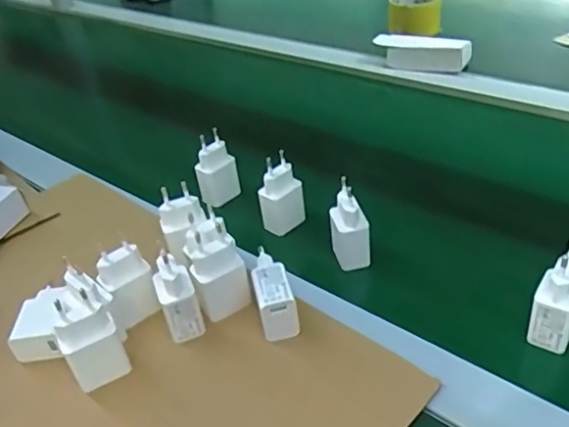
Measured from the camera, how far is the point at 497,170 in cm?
86.0

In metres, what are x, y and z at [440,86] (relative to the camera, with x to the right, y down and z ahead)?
(0.224, -0.183, 0.835)

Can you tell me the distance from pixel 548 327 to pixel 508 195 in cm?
46.5

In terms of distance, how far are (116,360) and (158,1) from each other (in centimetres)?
110.7

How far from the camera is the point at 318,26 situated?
69.04 inches

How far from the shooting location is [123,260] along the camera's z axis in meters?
0.453

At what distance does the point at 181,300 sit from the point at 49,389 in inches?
4.81

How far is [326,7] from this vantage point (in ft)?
5.674

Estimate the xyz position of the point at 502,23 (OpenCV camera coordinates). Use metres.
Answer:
(0.354, -0.307, 0.938)

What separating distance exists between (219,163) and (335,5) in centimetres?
128.1

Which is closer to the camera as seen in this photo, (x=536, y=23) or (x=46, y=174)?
(x=536, y=23)

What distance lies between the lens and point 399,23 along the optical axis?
0.933 meters

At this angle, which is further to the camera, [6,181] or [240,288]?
[6,181]

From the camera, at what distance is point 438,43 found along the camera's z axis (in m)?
0.811

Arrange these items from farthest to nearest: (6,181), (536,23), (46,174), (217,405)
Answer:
(46,174), (536,23), (6,181), (217,405)

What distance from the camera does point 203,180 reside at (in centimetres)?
61.2

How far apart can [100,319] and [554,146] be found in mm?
669

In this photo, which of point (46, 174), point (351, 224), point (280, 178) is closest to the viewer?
point (351, 224)

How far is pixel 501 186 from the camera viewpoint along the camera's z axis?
2.818 feet

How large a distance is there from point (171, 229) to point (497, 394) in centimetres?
28.7

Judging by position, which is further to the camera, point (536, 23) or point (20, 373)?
point (536, 23)

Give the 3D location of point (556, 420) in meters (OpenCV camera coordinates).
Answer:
(0.169, 0.129, 0.361)

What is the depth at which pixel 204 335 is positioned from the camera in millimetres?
456
